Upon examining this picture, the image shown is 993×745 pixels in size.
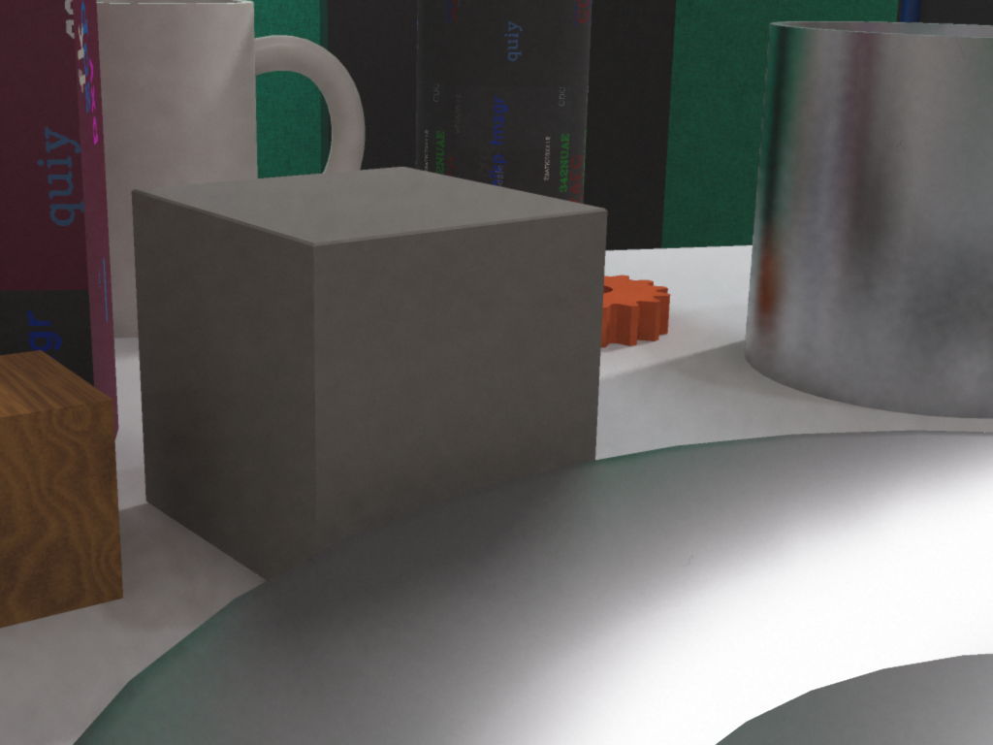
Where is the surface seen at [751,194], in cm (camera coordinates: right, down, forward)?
(55.3, -38.7, 304.0)

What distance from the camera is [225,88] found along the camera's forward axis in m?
0.369

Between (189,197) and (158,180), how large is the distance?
0.435 ft

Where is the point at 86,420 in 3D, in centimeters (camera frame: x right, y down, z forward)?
(-6.1, 0.7, 20.8)

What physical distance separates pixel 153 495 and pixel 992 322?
0.187 metres

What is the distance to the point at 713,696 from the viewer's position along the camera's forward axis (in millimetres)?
183

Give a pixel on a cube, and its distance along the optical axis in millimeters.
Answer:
(357,349), 208 millimeters

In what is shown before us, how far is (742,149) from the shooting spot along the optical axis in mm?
3002

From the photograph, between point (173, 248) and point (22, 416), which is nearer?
point (22, 416)

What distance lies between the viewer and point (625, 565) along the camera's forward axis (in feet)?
0.673

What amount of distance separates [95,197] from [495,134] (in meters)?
0.171

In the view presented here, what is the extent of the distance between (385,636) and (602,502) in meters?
0.054

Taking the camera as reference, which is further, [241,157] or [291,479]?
[241,157]

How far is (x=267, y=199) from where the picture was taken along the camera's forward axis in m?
0.235

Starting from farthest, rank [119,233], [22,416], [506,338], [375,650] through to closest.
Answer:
[119,233], [506,338], [22,416], [375,650]

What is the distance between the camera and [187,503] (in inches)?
9.61

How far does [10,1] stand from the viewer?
23.3 cm

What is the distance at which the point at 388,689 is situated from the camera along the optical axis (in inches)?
6.59
